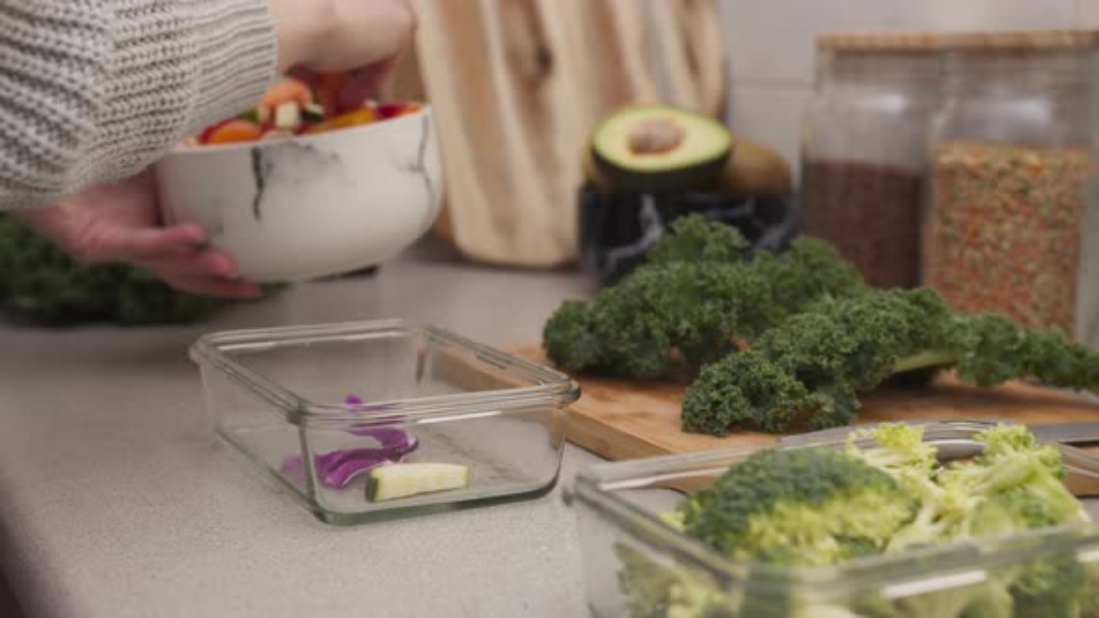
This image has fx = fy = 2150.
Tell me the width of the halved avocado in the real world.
It's about 0.2 feet across.
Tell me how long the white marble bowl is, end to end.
It's 0.5 feet long.
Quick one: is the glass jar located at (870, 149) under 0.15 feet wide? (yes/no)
no
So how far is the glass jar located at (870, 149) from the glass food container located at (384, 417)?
1.8 feet or so.
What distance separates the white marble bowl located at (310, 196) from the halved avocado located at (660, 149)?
1.1 feet
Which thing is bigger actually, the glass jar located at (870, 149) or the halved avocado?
That's the glass jar.
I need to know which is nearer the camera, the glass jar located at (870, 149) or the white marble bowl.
The white marble bowl is closer.
